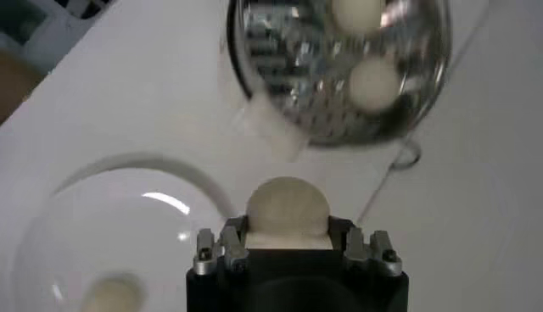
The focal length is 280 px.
1. For the log: distance between pixel (458, 137) and pixel (122, 178) in inches? Reply in plain English.
Between pixel (458, 137) and pixel (122, 178), the distance is 29 inches.
2. the depth at pixel (58, 34) in inches? Reply in plain English.
The depth of pixel (58, 34) is 33 inches.
3. In this picture, how far from the camera is pixel (289, 281) in inches? Reply in plain English.
The camera's distance to pixel (289, 281) comes out to 5 inches.
4. Taking 8 inches as the threshold, is pixel (150, 198) beyond it from the camera?
yes
5. Say the depth of pixel (122, 178). [inches] Reply in plain English.
The picture puts pixel (122, 178) at a depth of 17 inches.
